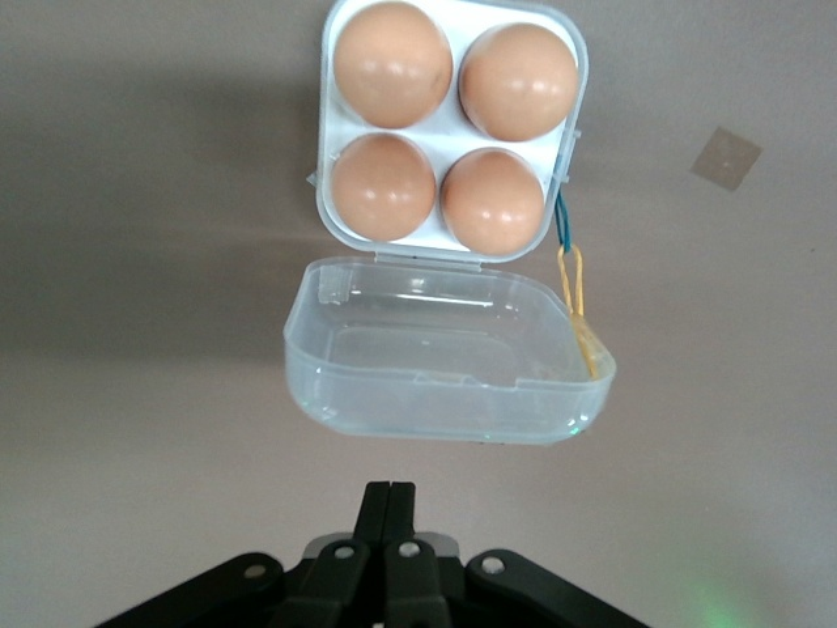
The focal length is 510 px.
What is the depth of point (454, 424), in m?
0.15
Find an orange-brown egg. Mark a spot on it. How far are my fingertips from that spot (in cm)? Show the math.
Where the fingertips would meet: pixel (390, 511), depth ≈ 16.4 cm
Orange-brown egg: pixel (382, 175), depth ≈ 19.0 cm
Ahead = object depth - fingertip depth = 19.0 - 16.4 = 2.6 cm
Right of the fingertips ≈ -0.5 cm
Down from the fingertips ≈ -11.6 cm
Total distance = sqrt(ahead^2 + right^2 + down^2) = sqrt(2.6^2 + (-0.5)^2 + (-11.6)^2) = 11.9 cm
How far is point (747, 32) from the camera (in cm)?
22.4
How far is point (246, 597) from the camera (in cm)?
10.2
